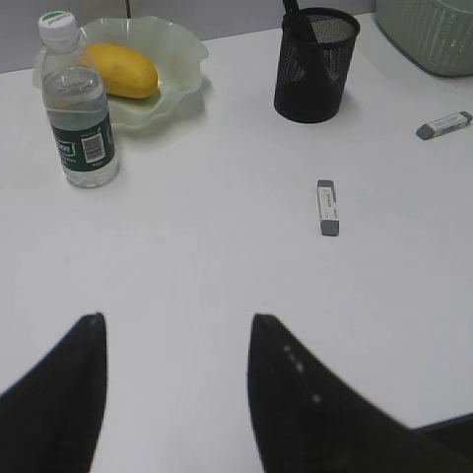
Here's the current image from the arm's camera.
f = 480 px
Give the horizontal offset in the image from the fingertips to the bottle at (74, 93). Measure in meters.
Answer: left 0.084 meters
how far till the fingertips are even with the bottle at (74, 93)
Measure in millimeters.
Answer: 334 millimeters
